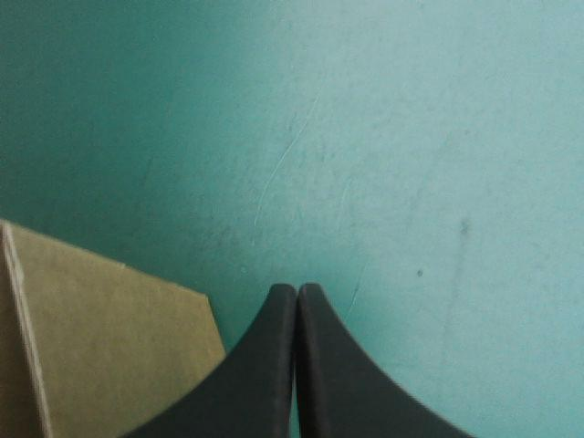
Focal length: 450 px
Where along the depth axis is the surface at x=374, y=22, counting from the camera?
29.2 centimeters

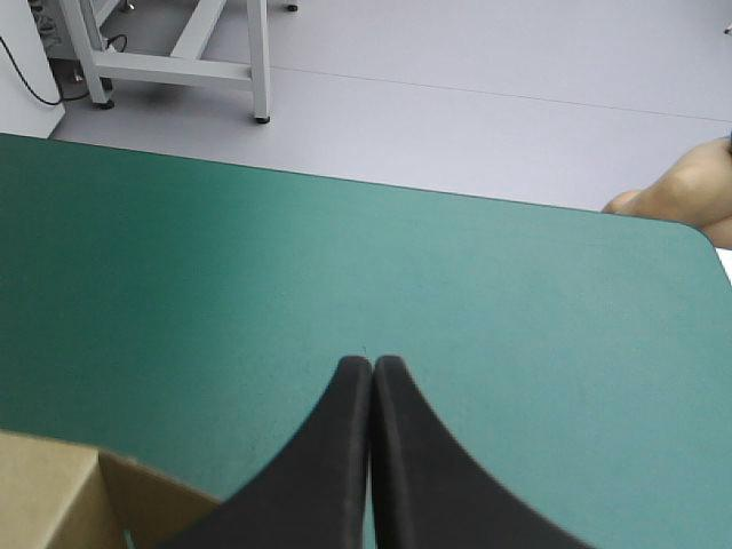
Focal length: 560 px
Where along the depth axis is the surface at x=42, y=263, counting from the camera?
51.1 centimeters

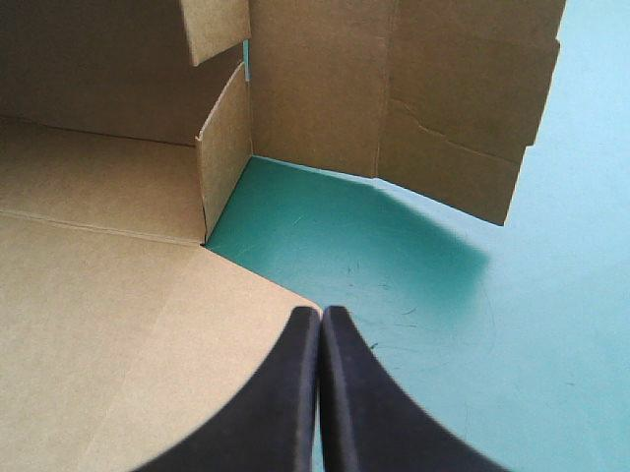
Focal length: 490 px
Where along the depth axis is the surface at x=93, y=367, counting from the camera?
26.4 centimeters

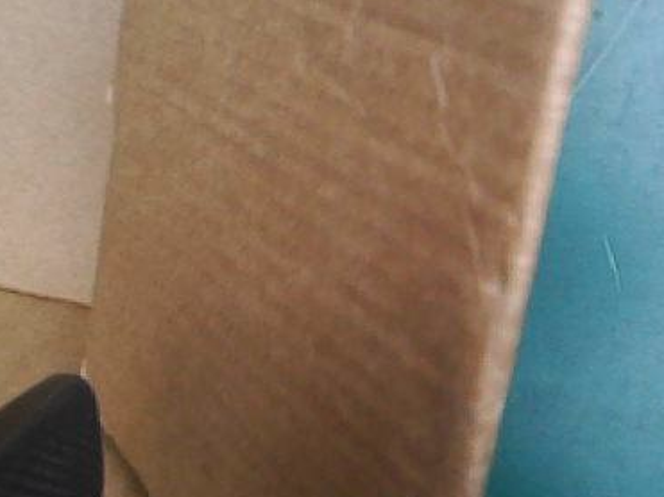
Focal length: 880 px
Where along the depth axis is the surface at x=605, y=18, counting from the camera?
19.6 centimeters

